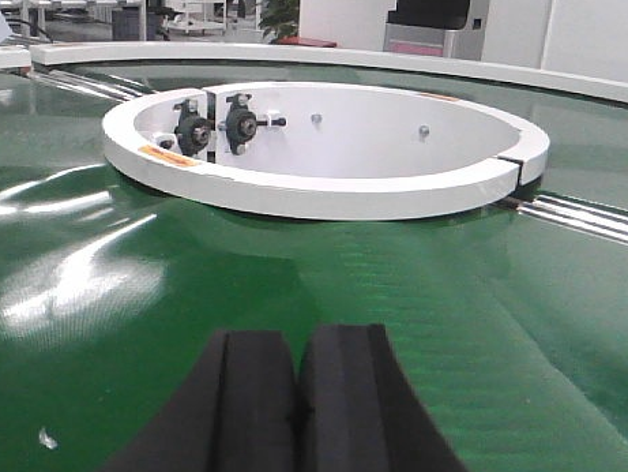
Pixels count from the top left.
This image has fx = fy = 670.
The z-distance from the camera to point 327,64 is 1652 millimetres.
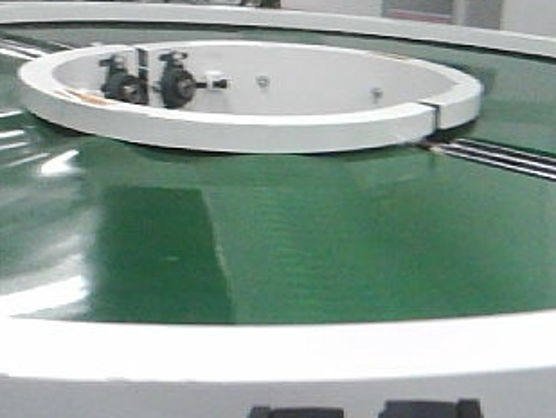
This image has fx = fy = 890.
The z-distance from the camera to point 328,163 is 930 millimetres.
